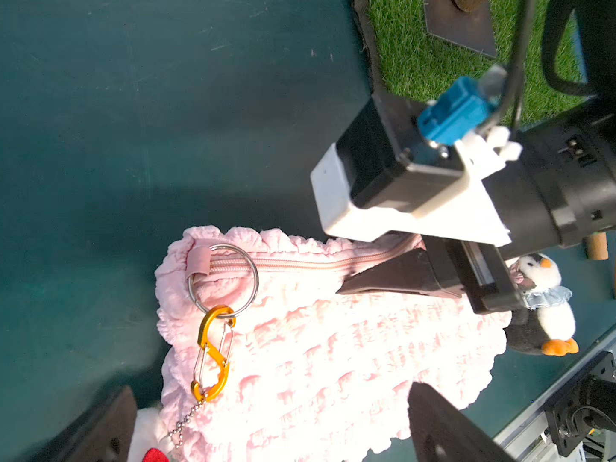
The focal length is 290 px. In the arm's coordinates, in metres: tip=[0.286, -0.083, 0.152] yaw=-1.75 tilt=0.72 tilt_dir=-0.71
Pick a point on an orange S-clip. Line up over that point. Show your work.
Orange S-clip: at (215, 353)
Going straight down, the gripper lands at: (219, 335)
Gap right in the picture ≈ -0.003 m
Gap up in the picture ≈ -0.009 m
Picture right, in the arm's axes = (cos(yaw), sin(yaw)) = (cos(-1.75), sin(-1.75)) = (-0.178, -0.984)
Picture up, in the arm's axes = (-sin(yaw), cos(yaw)) = (0.984, -0.178)
Move = gap right × picture right + gap up × picture up = -0.003 × (-0.178, -0.984) + (-0.009) × (0.984, -0.178) = (-0.008, 0.005) m
New position = tip + move = (0.286, -0.083) + (-0.008, 0.005) = (0.278, -0.078) m
Distance to move = √((-0.008)² + 0.005²) = 0.009 m
Lined up already (within 0.02 m)? 0.009 < 0.02, so yes
